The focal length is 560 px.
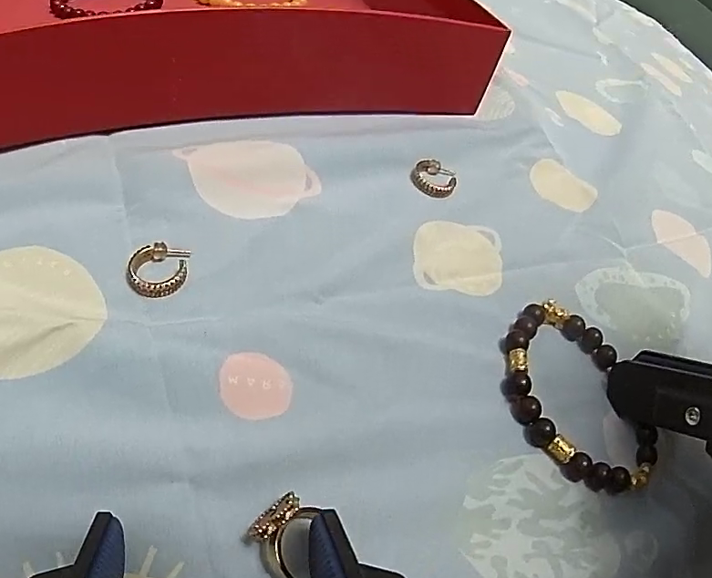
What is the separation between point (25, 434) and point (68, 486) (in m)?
0.02

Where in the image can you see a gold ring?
(285, 547)

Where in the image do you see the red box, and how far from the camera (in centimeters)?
(211,87), 19.9 centimeters

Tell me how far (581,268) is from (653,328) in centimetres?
3.9

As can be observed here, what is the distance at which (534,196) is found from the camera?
238 millimetres

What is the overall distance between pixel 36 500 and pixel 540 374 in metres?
0.15

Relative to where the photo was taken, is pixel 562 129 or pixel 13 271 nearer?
pixel 13 271

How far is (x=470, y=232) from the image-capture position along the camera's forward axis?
20.9 cm

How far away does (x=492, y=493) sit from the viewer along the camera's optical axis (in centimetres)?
14.4

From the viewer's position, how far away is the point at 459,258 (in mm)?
197

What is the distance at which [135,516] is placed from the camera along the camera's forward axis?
0.372 feet

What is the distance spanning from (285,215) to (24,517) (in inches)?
4.90

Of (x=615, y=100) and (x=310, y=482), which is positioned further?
(x=615, y=100)

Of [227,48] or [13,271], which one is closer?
[13,271]

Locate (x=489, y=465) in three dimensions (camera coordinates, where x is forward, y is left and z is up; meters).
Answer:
(0.149, -0.039, -0.047)

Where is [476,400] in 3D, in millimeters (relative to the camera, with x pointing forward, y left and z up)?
(161, -36, -31)

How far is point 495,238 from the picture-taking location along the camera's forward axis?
211mm

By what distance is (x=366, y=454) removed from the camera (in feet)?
0.46

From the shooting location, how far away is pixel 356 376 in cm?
15.5
